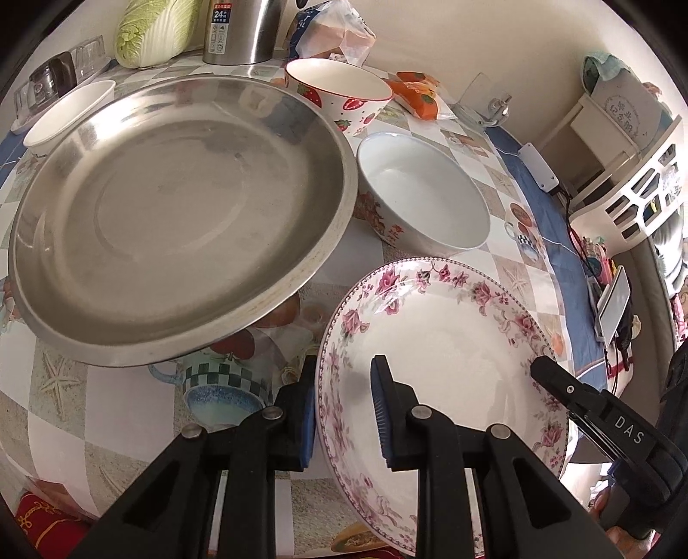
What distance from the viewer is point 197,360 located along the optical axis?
5.10 inches

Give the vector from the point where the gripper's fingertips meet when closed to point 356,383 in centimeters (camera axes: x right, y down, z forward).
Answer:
(0.7, 1.1, 0.3)

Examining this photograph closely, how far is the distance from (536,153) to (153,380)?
0.716m

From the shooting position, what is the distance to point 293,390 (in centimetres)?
9.3

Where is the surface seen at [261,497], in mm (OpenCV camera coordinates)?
(-19, 47, 46)

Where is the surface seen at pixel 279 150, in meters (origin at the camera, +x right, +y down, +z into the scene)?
(-0.047, -0.108, 0.171)

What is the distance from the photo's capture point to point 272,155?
16.8 centimetres

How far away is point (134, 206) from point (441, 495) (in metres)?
0.202

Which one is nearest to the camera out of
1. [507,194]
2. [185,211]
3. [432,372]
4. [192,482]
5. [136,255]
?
[192,482]

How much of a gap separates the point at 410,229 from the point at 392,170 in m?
0.093

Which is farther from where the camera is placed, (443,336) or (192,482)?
(443,336)

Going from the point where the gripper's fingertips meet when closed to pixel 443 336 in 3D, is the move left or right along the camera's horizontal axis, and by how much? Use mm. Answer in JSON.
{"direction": "right", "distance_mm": 68}

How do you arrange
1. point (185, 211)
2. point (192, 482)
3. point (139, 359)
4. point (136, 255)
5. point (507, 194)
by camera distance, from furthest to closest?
point (507, 194) → point (185, 211) → point (136, 255) → point (139, 359) → point (192, 482)

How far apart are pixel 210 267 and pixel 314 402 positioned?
88 millimetres

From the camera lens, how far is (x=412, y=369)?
15.2cm

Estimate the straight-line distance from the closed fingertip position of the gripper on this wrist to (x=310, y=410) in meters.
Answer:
0.045

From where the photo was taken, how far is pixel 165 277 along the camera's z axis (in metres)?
0.115

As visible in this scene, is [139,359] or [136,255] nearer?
[139,359]

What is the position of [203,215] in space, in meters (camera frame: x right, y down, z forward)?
(-0.083, -0.048, 0.137)

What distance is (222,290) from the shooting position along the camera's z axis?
0.408 feet

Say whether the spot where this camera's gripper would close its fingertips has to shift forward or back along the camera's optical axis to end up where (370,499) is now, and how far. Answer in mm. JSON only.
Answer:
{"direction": "back", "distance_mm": 31}

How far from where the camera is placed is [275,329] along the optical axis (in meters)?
0.153

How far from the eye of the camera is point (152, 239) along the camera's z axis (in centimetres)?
12.0

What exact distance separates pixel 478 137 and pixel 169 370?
0.566m

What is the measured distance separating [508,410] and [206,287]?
21.4cm

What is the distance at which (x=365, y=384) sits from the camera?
0.136 metres

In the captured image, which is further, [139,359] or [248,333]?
[248,333]
